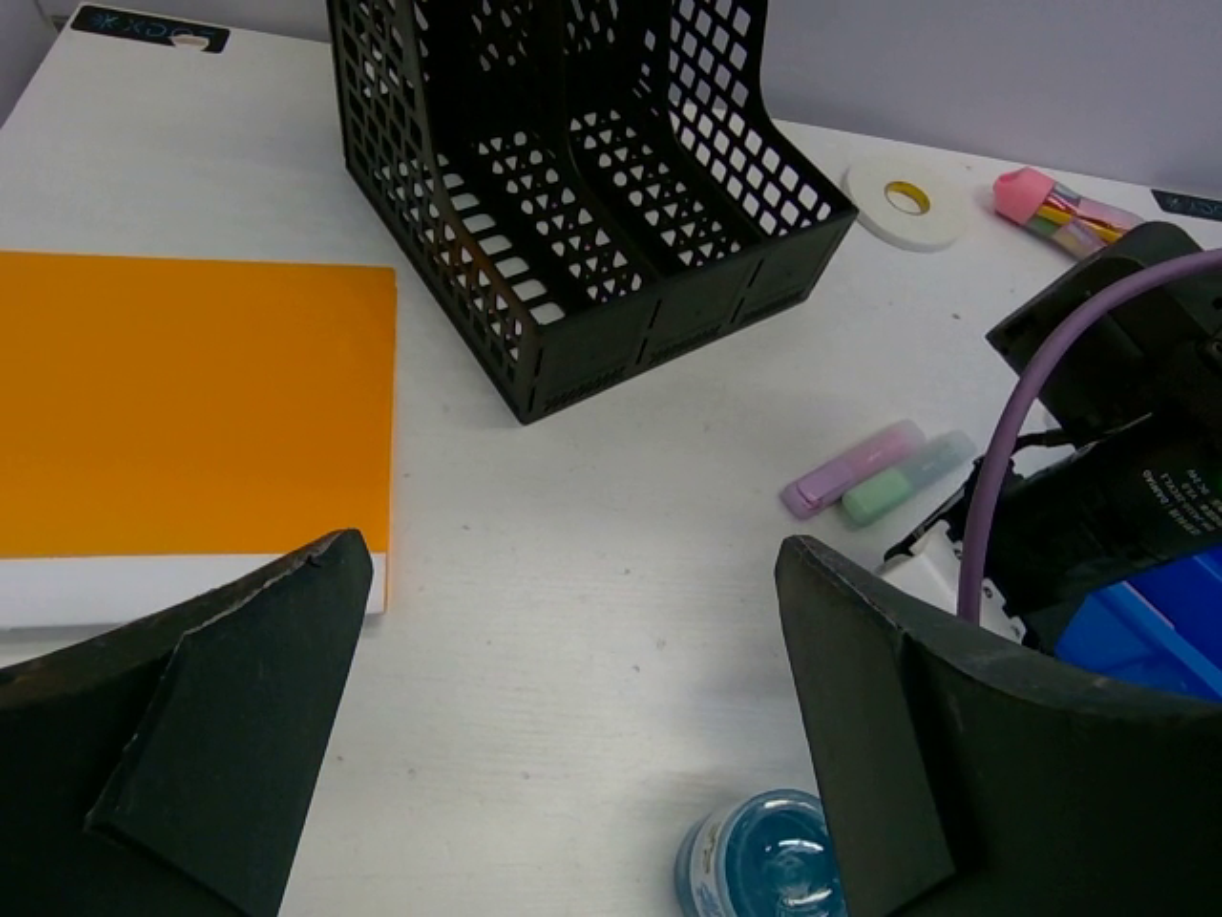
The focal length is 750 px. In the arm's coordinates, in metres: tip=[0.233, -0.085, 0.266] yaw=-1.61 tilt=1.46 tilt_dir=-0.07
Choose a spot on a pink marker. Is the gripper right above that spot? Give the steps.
Pink marker: at (884, 449)
Spot straight below the gripper: (474, 782)
Offset right in the picture ≈ 0.248 m
Offset up in the picture ≈ 0.210 m
Picture right, in the arm's axes = (cos(yaw), sin(yaw)) = (cos(-1.61), sin(-1.61)) = (-0.039, -0.999)
Picture up, in the arm's axes = (-sin(yaw), cos(yaw)) = (0.999, -0.039)
Move = offset right × picture right + offset up × picture up = 0.248 × (-0.039, -0.999) + 0.210 × (0.999, -0.039) = (0.200, -0.256) m
Goal = tip + move = (0.233, -0.085) + (0.200, -0.256) = (0.433, -0.341) m
Distance to move = √(0.200² + (-0.256)²) = 0.325 m
Lined up (within 0.02 m)? 0.325 ≥ 0.02, so no
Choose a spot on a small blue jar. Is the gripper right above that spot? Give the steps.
Small blue jar: at (757, 858)
Spot straight below the gripper: (474, 782)
Offset right in the picture ≈ 0.109 m
Offset up in the picture ≈ -0.038 m
Picture right, in the arm's axes = (cos(yaw), sin(yaw)) = (cos(-1.61), sin(-1.61)) = (-0.039, -0.999)
Picture up, in the arm's axes = (-sin(yaw), cos(yaw)) = (0.999, -0.039)
Move = offset right × picture right + offset up × picture up = 0.109 × (-0.039, -0.999) + (-0.038) × (0.999, -0.039) = (-0.042, -0.107) m
Goal = tip + move = (0.233, -0.085) + (-0.042, -0.107) = (0.191, -0.192) m
Distance to move = √((-0.042)² + (-0.107)²) = 0.115 m
Lined up (within 0.02 m)? 0.115 ≥ 0.02, so no
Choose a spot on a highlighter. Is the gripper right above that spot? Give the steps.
Highlighter: at (951, 449)
Spot straight below the gripper: (474, 782)
Offset right in the picture ≈ 0.301 m
Offset up in the picture ≈ 0.219 m
Picture right, in the arm's axes = (cos(yaw), sin(yaw)) = (cos(-1.61), sin(-1.61)) = (-0.039, -0.999)
Picture up, in the arm's axes = (-sin(yaw), cos(yaw)) = (0.999, -0.039)
Move = offset right × picture right + offset up × picture up = 0.301 × (-0.039, -0.999) + 0.219 × (0.999, -0.039) = (0.207, -0.309) m
Goal = tip + move = (0.233, -0.085) + (0.207, -0.309) = (0.440, -0.394) m
Distance to move = √(0.207² + (-0.309)²) = 0.372 m
Lined up (within 0.02 m)? 0.372 ≥ 0.02, so no
